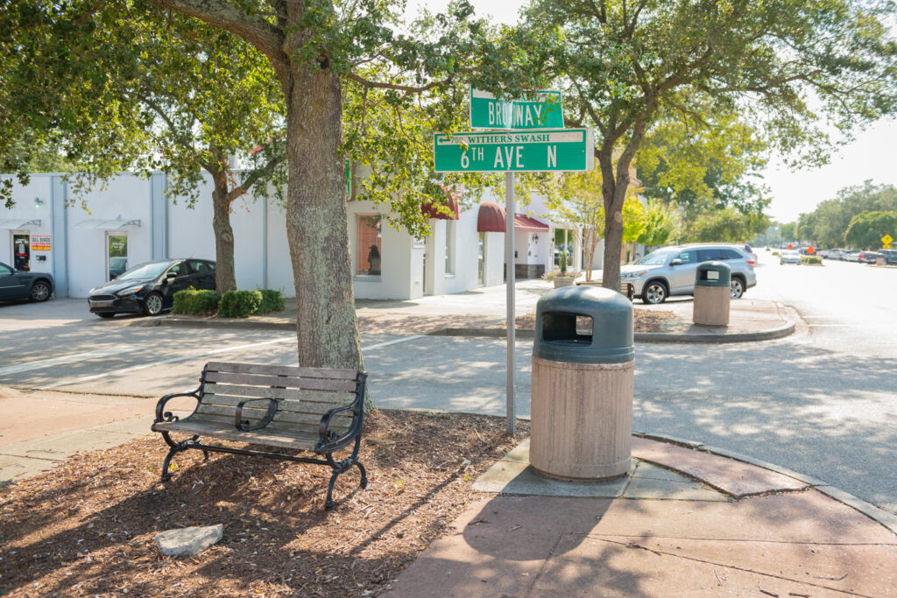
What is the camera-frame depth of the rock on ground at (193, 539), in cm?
387.9
